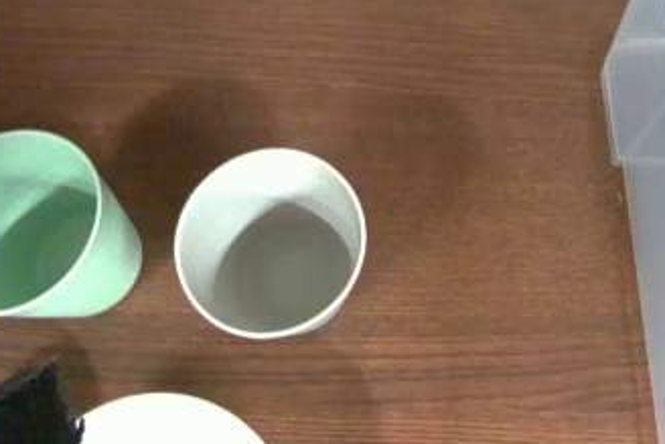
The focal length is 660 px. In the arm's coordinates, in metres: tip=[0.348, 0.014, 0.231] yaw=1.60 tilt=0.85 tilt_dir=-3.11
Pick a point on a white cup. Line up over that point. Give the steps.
White cup: at (268, 242)
Going straight down, the gripper lands at: (389, 423)
Error right in the picture ≈ -0.065 m
Error up in the picture ≈ 0.089 m
Picture right, in the arm's axes = (cos(yaw), sin(yaw)) = (cos(1.60), sin(1.60)) = (-0.029, 1.000)
Picture up, in the arm's axes = (-sin(yaw), cos(yaw)) = (-1.000, -0.029)
Move = error right × picture right + error up × picture up = -0.065 × (-0.029, 1.000) + 0.089 × (-1.000, -0.029) = (-0.087, -0.068) m
Goal = tip + move = (0.348, 0.014) + (-0.087, -0.068) = (0.261, -0.054) m
Distance to move = √((-0.087)² + (-0.068)²) = 0.110 m
Lined up to begin with (within 0.02 m)? 0.110 ≥ 0.02, so no
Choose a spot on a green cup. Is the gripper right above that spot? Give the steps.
Green cup: at (25, 242)
Going straight down, the gripper lands at: (389, 423)
Error right in the picture ≈ -0.185 m
Error up in the picture ≈ 0.081 m
Picture right, in the arm's axes = (cos(yaw), sin(yaw)) = (cos(1.60), sin(1.60)) = (-0.029, 1.000)
Picture up, in the arm's axes = (-sin(yaw), cos(yaw)) = (-1.000, -0.029)
Move = error right × picture right + error up × picture up = -0.185 × (-0.029, 1.000) + 0.081 × (-1.000, -0.029) = (-0.076, -0.187) m
Goal = tip + move = (0.348, 0.014) + (-0.076, -0.187) = (0.272, -0.173) m
Distance to move = √((-0.076)² + (-0.187)²) = 0.202 m
Lined up (within 0.02 m)? 0.202 ≥ 0.02, so no
